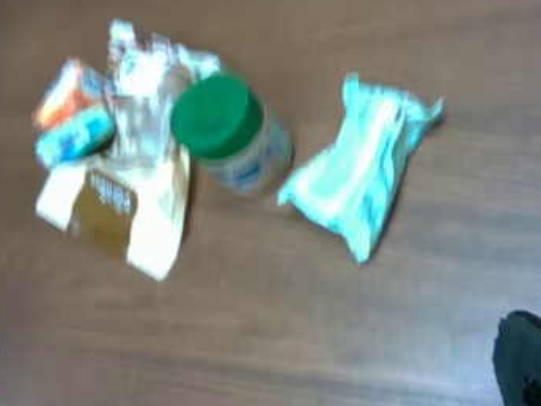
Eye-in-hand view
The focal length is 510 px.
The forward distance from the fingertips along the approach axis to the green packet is 23.7 centimetres.
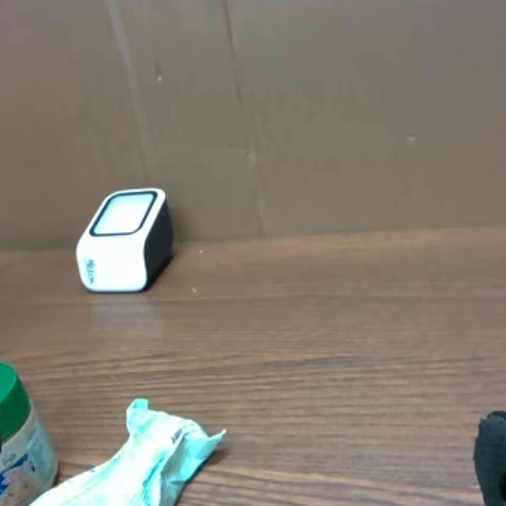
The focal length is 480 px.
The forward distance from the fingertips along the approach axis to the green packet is 12.2 centimetres.
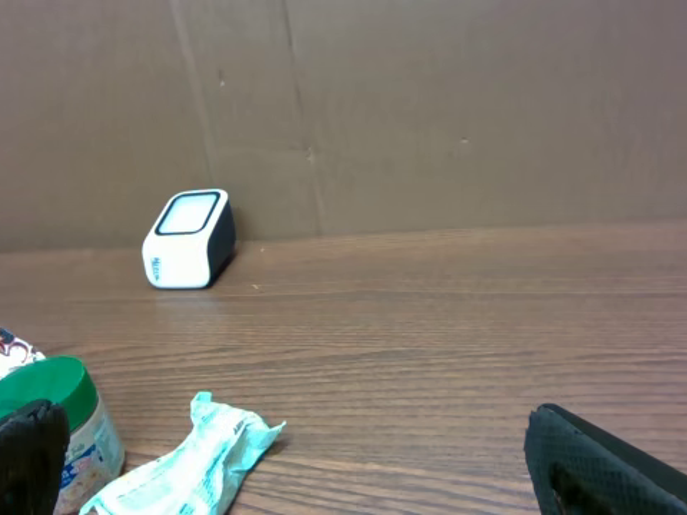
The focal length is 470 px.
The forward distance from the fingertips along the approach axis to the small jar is 16.6 centimetres.
